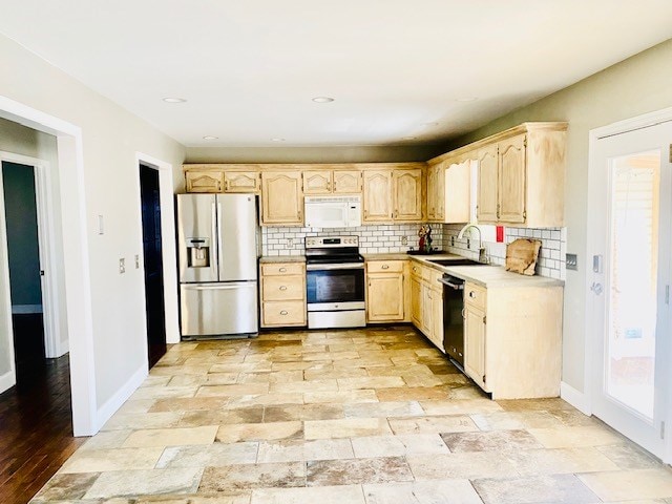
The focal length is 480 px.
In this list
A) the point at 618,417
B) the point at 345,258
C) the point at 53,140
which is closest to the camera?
the point at 618,417

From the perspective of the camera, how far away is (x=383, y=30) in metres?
2.40

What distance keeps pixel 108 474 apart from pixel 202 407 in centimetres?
97

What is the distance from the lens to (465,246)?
18.8 feet

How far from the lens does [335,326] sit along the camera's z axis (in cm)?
598

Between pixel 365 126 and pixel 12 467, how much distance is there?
408 cm

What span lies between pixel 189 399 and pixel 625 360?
318 centimetres

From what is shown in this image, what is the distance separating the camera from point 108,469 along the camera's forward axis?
2.77m

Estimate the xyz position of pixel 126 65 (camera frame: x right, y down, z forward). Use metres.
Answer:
(-1.26, -1.12, 2.88)

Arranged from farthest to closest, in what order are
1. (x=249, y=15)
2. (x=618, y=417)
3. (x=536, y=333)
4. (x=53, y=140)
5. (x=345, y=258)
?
(x=345, y=258) → (x=53, y=140) → (x=536, y=333) → (x=618, y=417) → (x=249, y=15)

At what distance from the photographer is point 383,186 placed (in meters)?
6.21

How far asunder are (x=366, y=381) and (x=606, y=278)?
6.70ft

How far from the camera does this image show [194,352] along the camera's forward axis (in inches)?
204

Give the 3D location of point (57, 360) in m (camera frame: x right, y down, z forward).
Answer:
(-2.86, 1.11, 4.89)

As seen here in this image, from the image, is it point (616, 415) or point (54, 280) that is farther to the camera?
point (54, 280)

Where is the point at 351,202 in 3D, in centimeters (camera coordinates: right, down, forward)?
(20, -64, 614)

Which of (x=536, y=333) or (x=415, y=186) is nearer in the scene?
(x=536, y=333)

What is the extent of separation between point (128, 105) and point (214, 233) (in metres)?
1.94

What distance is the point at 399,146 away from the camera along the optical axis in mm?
6531

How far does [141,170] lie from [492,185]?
4.36 meters

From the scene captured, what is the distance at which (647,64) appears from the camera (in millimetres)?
2766

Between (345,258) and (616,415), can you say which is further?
(345,258)

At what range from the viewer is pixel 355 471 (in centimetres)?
269
